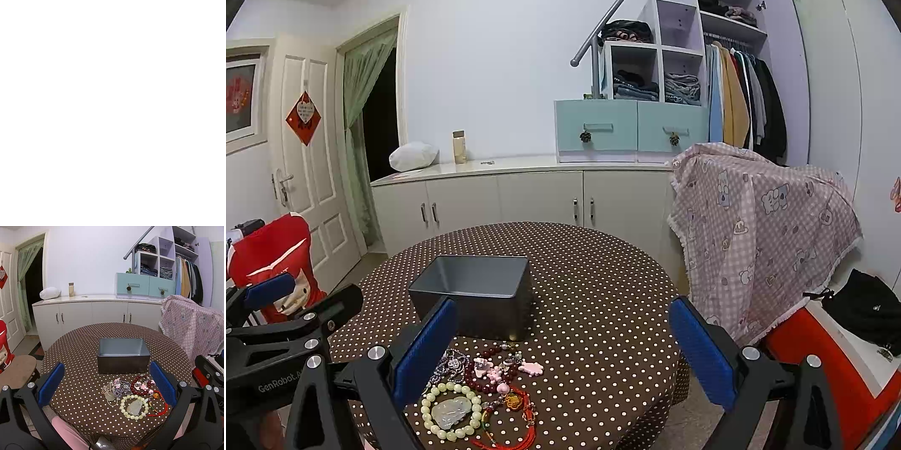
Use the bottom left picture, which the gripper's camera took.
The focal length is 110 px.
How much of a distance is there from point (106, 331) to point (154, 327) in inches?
33.59

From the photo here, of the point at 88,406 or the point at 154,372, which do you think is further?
the point at 88,406

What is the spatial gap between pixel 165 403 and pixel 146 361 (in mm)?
130

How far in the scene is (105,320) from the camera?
3.724ft

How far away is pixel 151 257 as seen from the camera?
953mm

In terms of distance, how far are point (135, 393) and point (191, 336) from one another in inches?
30.23

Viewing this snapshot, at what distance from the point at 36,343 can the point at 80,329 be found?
160.8 cm

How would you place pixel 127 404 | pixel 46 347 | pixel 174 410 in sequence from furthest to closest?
pixel 46 347 > pixel 127 404 > pixel 174 410

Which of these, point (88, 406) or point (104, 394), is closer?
point (88, 406)

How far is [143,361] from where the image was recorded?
27.7 centimetres

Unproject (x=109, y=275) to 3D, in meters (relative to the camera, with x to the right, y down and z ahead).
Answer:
(-0.025, -0.848, 1.287)

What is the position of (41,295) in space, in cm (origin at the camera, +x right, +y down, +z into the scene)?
(-97.6, -58.1, 114.7)

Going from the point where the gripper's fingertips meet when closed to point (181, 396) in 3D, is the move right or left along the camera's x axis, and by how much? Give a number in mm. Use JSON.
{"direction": "right", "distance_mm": 54}

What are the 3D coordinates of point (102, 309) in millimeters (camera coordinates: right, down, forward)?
(-93, -298, 1078)

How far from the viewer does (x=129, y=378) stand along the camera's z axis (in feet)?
0.921

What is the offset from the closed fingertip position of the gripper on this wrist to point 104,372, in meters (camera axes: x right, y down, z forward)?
(-0.015, 0.072, 0.161)

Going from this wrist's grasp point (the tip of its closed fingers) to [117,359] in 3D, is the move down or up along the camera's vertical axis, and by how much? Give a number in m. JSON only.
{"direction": "down", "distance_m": 0.026}

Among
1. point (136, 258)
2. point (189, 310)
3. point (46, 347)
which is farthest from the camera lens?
point (46, 347)

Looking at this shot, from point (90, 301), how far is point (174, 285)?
1023mm

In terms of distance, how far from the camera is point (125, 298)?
3.695 feet

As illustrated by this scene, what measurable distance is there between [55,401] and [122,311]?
103.0 centimetres

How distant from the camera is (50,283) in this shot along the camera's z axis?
1.289 m

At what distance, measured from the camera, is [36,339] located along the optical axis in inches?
67.51

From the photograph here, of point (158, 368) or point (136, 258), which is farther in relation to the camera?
point (136, 258)

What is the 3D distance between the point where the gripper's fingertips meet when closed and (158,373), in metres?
0.066

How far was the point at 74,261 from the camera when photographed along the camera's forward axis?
115.8 centimetres

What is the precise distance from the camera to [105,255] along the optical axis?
1136 millimetres
